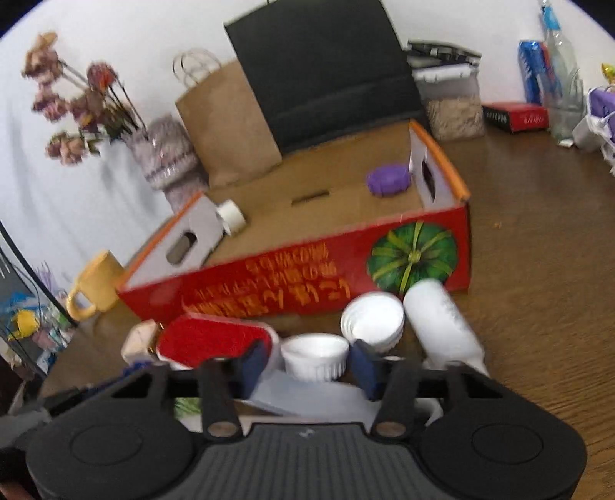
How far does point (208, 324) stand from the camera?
0.717ft

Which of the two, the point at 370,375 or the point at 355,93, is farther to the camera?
the point at 355,93

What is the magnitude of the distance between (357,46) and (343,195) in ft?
0.791

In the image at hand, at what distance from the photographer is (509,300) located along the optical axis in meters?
0.158

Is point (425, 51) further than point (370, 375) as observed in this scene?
Yes

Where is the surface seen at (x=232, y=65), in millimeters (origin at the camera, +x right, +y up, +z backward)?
(-142, 394, -413)

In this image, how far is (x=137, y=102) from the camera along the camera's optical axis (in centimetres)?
53.4

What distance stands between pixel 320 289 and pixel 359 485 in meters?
0.160

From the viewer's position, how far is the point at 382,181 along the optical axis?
31.2 cm

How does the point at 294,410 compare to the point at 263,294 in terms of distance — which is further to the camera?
the point at 263,294

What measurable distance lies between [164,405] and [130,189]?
0.906 metres

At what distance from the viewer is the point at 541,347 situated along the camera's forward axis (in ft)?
0.408

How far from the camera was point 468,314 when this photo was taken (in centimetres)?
16.7

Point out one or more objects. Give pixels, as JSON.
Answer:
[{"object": "small white ribbed cup", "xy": [315, 355]}]

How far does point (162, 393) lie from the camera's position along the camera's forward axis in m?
0.068

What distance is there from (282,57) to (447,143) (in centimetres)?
29.9

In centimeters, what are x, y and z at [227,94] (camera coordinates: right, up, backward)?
(-15.4, 35.0, -45.1)

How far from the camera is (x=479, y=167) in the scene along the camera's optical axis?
0.296 m
